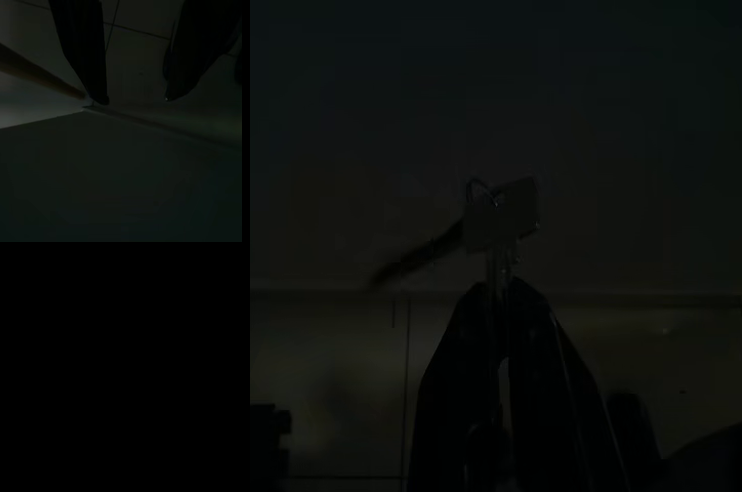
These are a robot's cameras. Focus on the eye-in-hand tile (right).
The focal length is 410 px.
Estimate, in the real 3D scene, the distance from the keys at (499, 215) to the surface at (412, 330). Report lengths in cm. 59.7
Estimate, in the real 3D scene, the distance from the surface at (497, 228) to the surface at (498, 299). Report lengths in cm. 2.4
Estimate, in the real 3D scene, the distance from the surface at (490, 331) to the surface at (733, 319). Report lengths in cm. 78.3
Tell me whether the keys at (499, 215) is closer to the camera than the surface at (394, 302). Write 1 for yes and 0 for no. 1
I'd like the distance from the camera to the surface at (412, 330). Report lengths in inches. 26.6
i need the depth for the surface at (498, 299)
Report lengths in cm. 9.8
